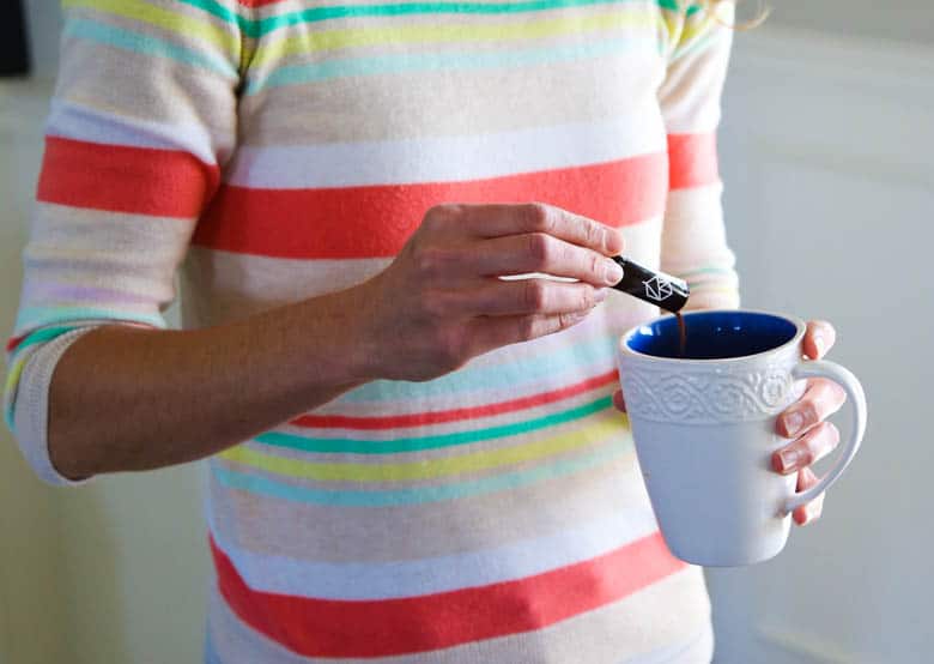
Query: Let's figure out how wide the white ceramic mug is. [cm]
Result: 11.3
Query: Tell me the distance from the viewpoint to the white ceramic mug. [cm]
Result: 94.3
